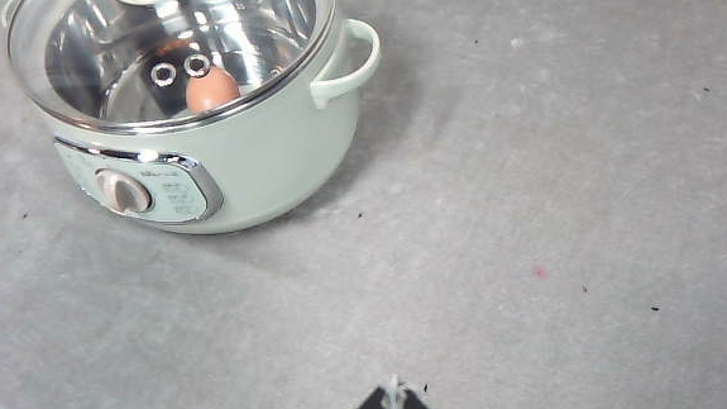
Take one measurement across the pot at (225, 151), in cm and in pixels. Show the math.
True size: about 21.7 cm
Opposite edges: (42, 111), (358, 111)
Apparent size = 358 - 42 = 316 px
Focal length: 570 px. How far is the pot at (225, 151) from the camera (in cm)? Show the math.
Distance = focal length * true size / apparent size = 570 * 21.7 / 316 = 39.1 cm
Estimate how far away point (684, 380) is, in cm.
40.4
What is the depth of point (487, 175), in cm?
49.9
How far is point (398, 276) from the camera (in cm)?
45.8
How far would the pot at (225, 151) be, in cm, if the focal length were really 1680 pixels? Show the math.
Distance = focal length * true size / apparent size = 1680 * 21.7 / 316 = 115.4 cm
